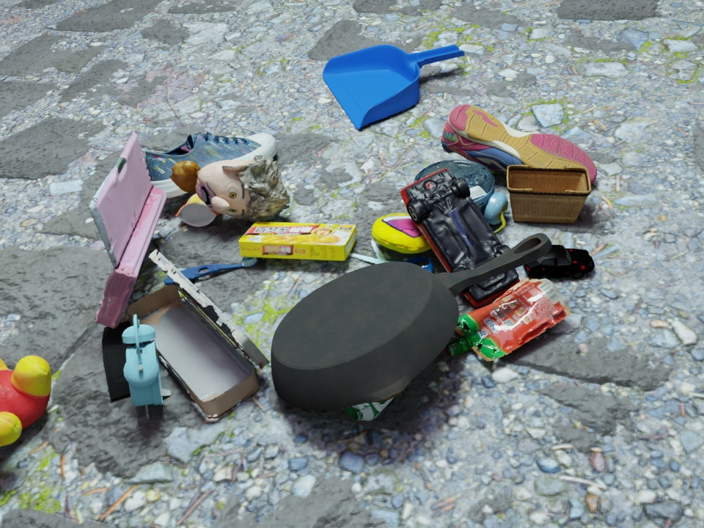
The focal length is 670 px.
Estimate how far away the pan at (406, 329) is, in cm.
76.4
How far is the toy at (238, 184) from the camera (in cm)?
97.5
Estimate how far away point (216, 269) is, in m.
0.93
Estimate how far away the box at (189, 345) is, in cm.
80.9
